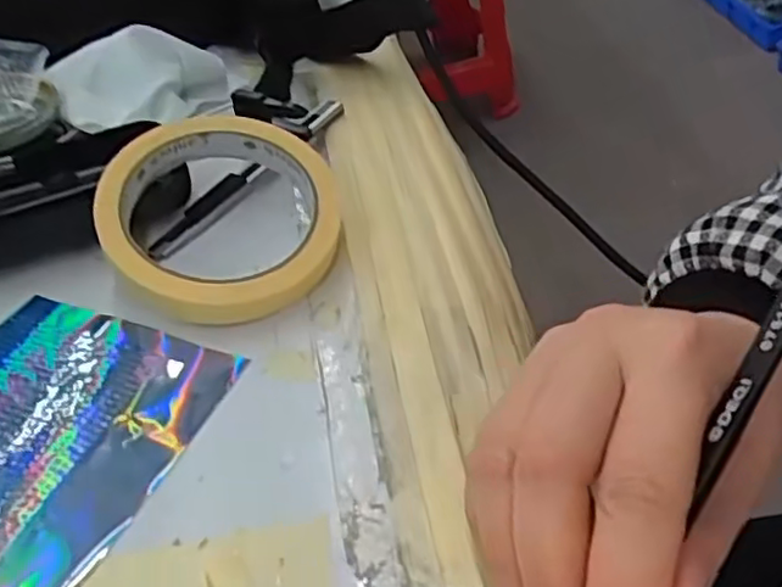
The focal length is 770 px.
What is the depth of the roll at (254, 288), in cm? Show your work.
Edge pixels: (92, 219), (341, 221)
True span ≈ 10.4 cm
Apparent span = √((341 - 92)² + (221 - 219)²) = 249 px
Distance from the camera = focal length × true span / apparent span = 770 × 10.4 / 249 = 32.2 cm
